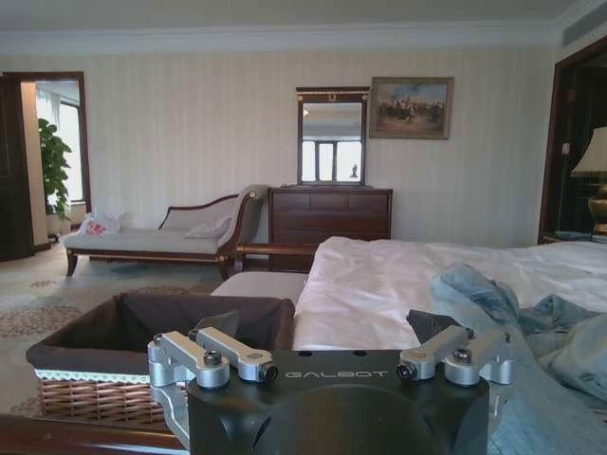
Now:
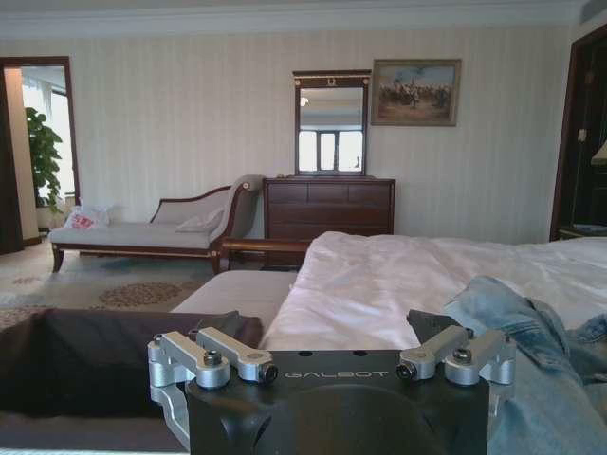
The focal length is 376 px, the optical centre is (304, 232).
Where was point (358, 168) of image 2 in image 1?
[358, 178]
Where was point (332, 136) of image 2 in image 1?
[331, 146]
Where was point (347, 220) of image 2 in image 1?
[347, 227]
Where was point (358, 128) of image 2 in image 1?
[357, 139]
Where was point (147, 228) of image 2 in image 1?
[156, 235]
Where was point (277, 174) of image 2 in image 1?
[281, 184]
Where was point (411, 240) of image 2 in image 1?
[407, 244]
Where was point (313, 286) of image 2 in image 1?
[324, 283]
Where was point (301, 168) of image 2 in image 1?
[303, 177]
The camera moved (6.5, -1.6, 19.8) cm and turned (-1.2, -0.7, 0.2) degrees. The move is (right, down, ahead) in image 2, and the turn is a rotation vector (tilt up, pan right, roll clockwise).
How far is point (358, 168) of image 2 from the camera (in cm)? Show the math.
Match in image 1: (358, 178)
Lens distortion: small
Corrected for the turn = (358, 178) rotated by (1.2, 0.7, -0.2) degrees = (363, 170)
Parallax in x = 363 - 358 = 5 px, too small to triangulate
Estimated depth ≈ 367.3 cm
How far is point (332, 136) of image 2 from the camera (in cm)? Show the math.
Match in image 1: (331, 146)
Lens distortion: small
Corrected for the turn = (331, 146) rotated by (1.2, 0.7, -0.2) degrees = (335, 137)
Parallax in x = 335 - 332 = 3 px, too small to triangulate
Estimated depth ≈ 365.9 cm
